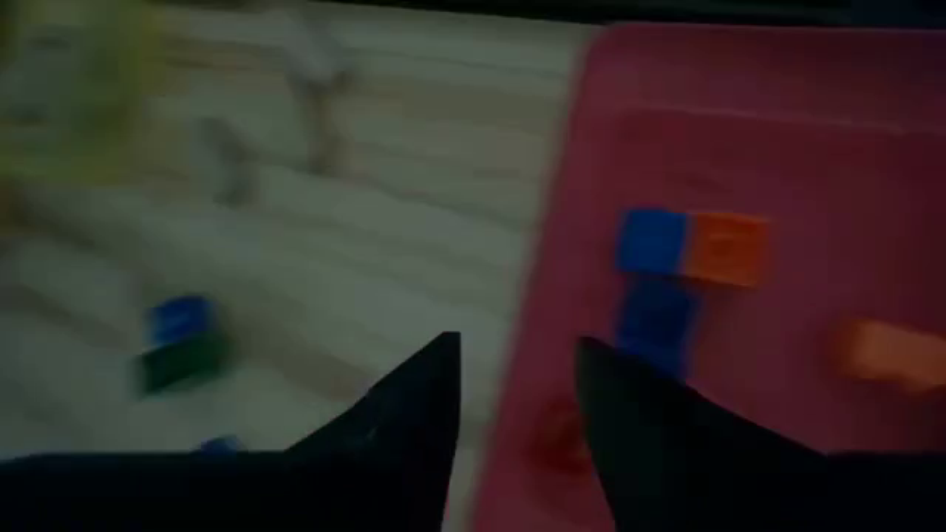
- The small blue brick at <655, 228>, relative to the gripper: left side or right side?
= right
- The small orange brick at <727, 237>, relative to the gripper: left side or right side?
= right
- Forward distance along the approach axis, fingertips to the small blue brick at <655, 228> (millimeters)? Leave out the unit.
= 135
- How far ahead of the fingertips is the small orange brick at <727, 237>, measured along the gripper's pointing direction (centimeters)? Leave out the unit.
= 12
